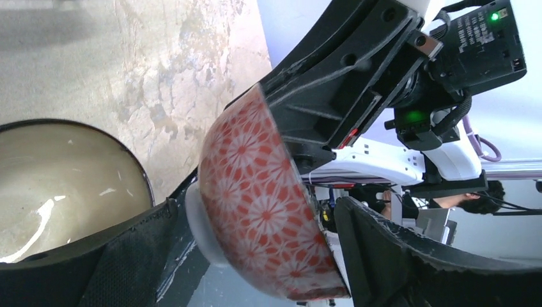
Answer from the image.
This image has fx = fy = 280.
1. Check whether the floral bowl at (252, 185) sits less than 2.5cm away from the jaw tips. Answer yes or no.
No.
